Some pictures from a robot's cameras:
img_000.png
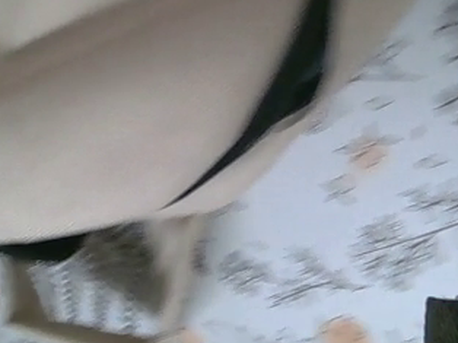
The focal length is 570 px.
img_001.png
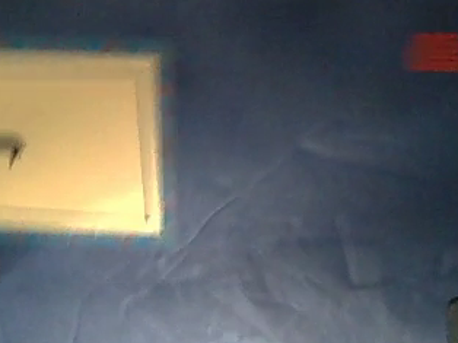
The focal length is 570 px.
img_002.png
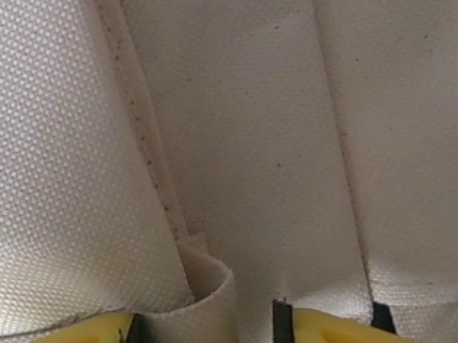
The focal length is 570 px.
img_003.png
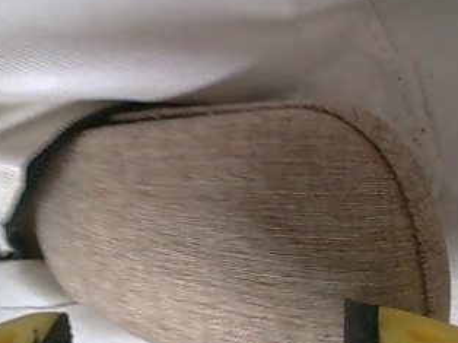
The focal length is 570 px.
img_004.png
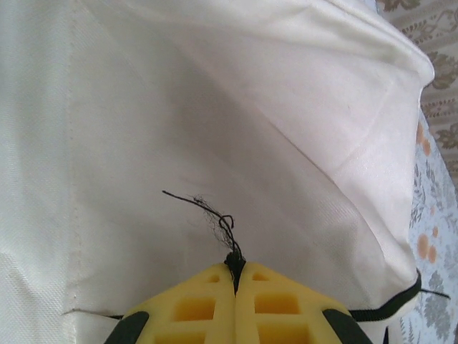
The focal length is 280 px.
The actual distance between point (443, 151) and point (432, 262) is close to 20.8 cm.
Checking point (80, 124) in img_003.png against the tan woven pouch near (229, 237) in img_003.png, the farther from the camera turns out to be point (80, 124) in img_003.png.
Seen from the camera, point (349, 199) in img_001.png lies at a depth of 9.9 cm.
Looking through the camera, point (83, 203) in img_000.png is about 16.5 cm away.
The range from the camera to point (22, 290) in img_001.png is 11.4 cm.
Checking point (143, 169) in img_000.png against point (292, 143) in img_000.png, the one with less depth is point (143, 169) in img_000.png.
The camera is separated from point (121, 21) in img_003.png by 16.2 cm.
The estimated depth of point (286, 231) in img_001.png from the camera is 10.3 cm.
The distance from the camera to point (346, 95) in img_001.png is 9.3 cm.
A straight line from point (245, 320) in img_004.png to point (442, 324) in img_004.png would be 59.1 cm long.
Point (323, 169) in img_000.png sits 19.4 cm from the camera.
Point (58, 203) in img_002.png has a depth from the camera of 9.5 cm.
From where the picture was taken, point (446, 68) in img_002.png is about 11.0 cm away.
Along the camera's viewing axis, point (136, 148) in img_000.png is 15.6 cm out.
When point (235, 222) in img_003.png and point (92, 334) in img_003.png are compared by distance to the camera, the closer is point (235, 222) in img_003.png.
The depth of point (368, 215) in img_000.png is 19.0 cm.
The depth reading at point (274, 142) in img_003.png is 13.4 cm.
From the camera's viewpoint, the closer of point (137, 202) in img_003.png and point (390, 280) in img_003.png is point (390, 280) in img_003.png.
